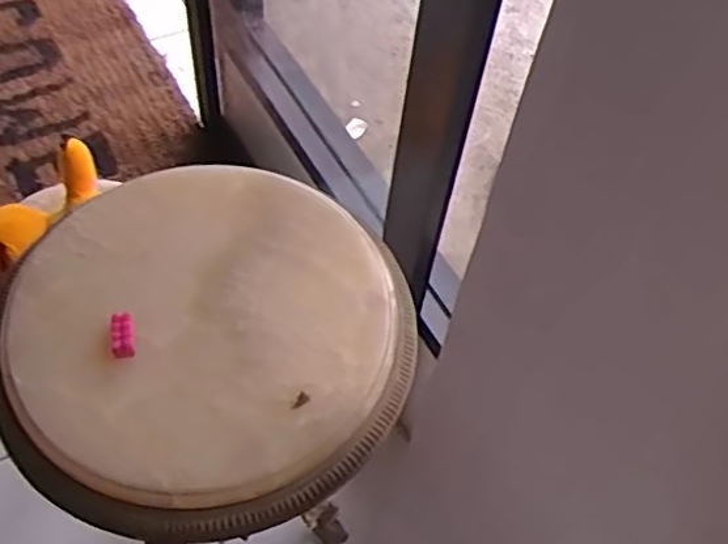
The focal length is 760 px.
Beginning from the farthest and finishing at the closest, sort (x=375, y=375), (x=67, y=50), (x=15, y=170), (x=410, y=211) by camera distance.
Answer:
1. (x=67, y=50)
2. (x=15, y=170)
3. (x=410, y=211)
4. (x=375, y=375)

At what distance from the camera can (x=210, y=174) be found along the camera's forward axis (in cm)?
85.4

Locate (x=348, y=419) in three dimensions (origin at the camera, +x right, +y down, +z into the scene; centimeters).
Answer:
(-1.4, 14.0, 72.1)

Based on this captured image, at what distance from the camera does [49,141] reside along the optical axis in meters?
1.825

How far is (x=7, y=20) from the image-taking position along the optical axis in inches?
78.67

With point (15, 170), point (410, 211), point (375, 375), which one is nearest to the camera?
point (375, 375)

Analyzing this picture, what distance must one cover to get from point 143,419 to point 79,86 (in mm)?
1388

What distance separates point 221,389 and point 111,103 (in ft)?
3.974

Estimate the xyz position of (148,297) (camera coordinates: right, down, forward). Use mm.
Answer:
(-223, 26, 784)

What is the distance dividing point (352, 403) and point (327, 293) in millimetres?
117

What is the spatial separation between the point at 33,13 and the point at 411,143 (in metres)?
1.576

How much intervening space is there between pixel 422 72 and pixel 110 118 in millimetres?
1113

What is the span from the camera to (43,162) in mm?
1686

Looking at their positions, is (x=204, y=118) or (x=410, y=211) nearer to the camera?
(x=410, y=211)

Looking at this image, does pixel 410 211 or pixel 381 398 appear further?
pixel 410 211

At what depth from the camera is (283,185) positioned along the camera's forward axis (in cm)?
84.3

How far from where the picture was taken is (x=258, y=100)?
181.6 centimetres

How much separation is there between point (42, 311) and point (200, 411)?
190mm

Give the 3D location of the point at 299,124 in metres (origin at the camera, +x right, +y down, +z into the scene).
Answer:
(-0.150, -0.342, 1.759)

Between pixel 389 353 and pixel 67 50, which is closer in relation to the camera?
pixel 389 353

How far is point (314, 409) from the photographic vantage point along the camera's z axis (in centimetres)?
72.2

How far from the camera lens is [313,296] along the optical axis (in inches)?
30.38

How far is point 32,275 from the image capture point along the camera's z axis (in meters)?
0.768
